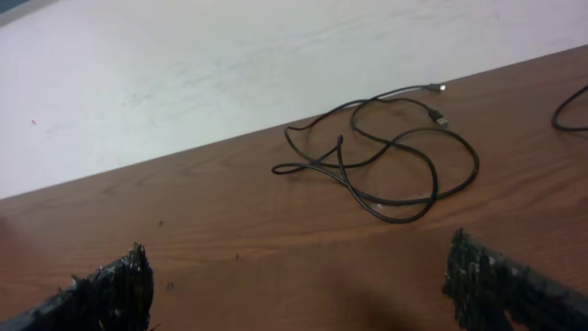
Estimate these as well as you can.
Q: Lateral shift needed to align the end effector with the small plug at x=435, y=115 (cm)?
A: 21.5 right
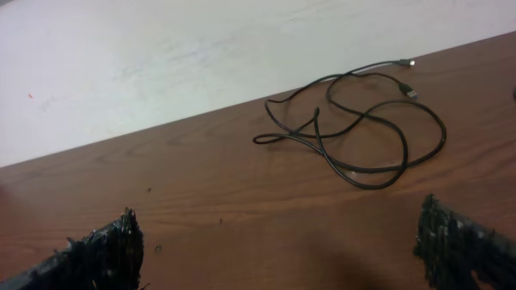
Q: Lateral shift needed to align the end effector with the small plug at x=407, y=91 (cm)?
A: 21.1 right
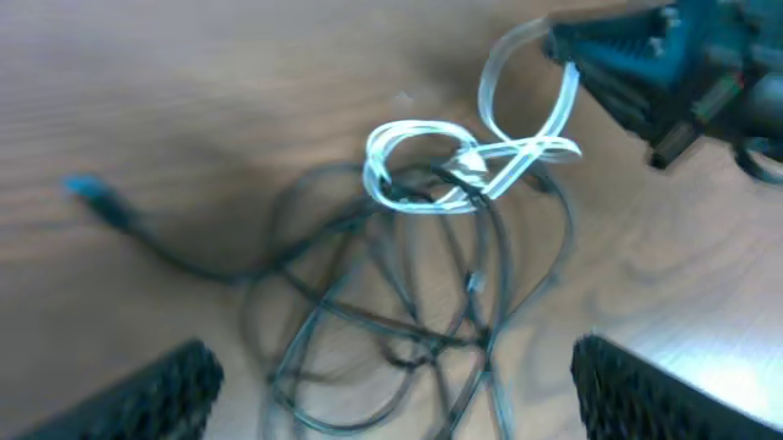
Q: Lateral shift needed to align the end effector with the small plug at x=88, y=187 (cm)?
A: 17.9 left
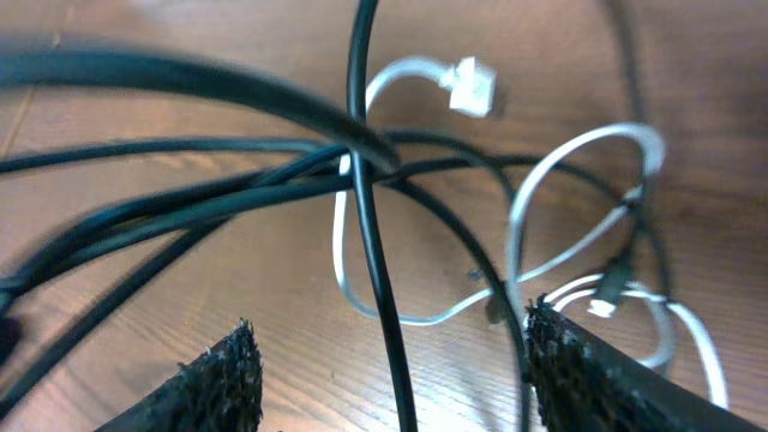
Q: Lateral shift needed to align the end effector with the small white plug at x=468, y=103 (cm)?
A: 6.5 right
